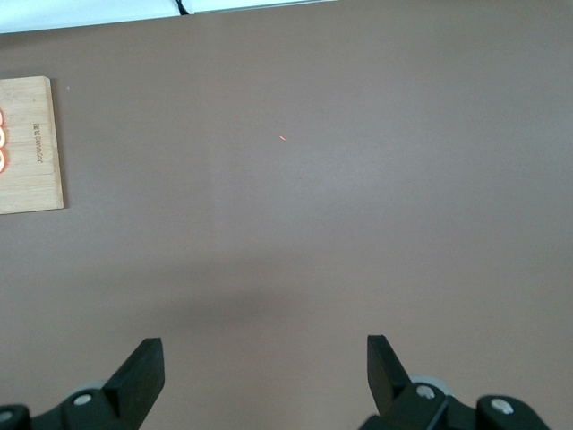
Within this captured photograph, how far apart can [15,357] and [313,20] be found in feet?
2.76

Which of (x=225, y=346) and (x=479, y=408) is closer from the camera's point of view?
(x=479, y=408)

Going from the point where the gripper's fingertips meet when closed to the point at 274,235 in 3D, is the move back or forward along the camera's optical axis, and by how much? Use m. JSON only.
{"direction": "forward", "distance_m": 0.474}

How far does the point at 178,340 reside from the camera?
0.65 m

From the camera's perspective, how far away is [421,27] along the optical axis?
0.62 m

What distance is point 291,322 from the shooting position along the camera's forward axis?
0.64m

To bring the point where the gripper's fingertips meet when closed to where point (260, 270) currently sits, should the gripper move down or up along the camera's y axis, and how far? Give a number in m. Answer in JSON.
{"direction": "down", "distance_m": 0.039}

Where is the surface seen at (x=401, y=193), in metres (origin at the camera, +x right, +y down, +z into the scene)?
(0.206, -0.041, 0.633)

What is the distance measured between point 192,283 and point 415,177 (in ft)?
1.50

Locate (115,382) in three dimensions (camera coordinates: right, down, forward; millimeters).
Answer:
(-58, 55, 114)

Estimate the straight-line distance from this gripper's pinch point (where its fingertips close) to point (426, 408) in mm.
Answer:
84

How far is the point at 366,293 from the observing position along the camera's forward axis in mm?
640

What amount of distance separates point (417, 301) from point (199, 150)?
490 mm

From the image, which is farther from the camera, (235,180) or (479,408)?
(235,180)

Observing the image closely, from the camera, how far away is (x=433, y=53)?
62.5 cm

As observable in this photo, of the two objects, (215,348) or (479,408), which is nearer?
(479,408)

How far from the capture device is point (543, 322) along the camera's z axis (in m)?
0.64

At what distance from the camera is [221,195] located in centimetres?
63.7

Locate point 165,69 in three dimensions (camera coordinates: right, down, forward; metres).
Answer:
(-0.227, -0.269, 0.631)

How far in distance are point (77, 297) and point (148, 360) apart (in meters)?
0.62

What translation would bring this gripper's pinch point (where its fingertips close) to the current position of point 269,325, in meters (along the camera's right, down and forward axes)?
(-0.024, 0.143, 0.479)

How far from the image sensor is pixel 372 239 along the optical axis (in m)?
0.64

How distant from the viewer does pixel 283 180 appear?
2.083 ft

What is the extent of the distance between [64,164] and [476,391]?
87.7cm

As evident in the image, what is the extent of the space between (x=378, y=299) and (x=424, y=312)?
9.0cm
